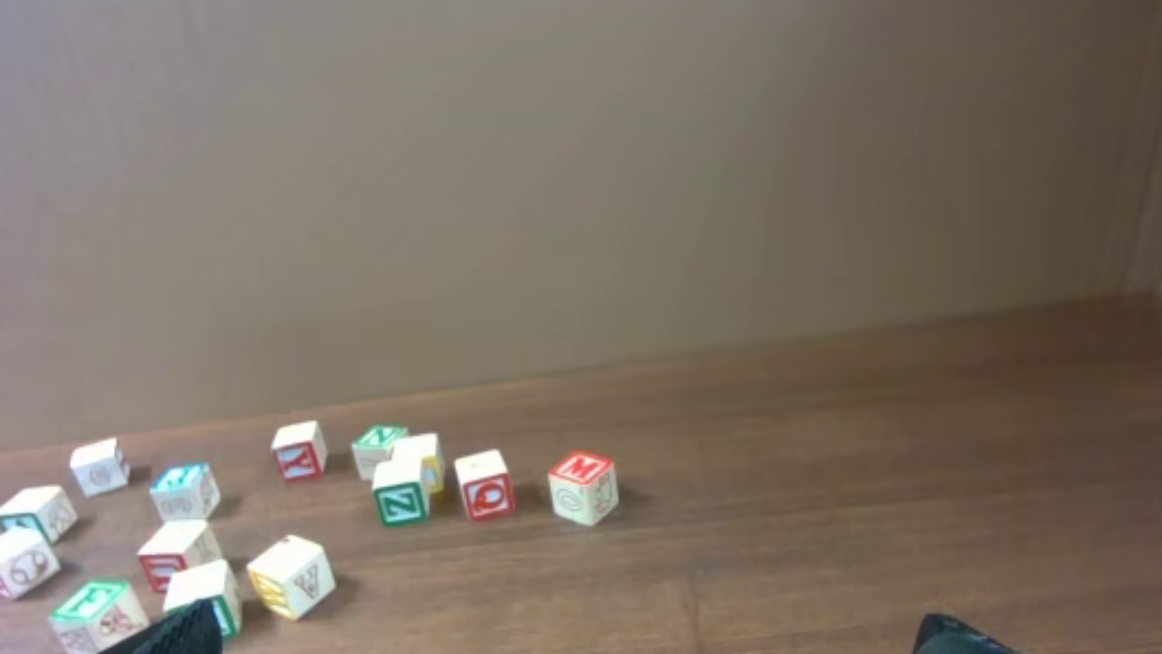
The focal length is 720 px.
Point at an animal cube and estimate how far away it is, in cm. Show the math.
Pixel: (291, 573)
Endpoints: (262, 600), (323, 553)
Span in the image = √((323 − 262)² + (600 − 553)²) = 77 px
Physical span ≈ 4.1 cm
Distance = focal length × physical span / span in the image = 720 × 4.1 / 77 = 38.3 cm
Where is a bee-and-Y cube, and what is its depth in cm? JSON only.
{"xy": [183, 545], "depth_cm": 41.6}
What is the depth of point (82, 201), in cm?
56.2
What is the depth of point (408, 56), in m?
0.530
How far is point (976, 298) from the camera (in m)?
0.633
